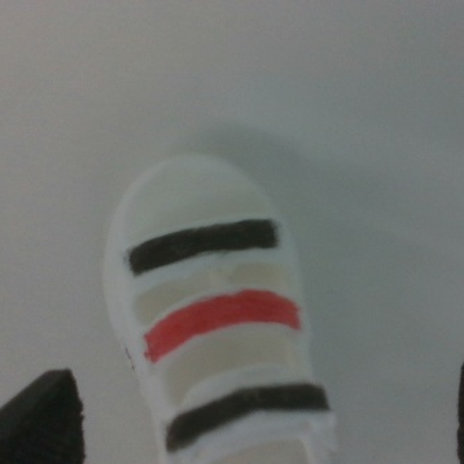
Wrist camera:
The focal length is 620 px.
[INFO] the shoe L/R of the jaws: Left
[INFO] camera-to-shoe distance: 157 mm
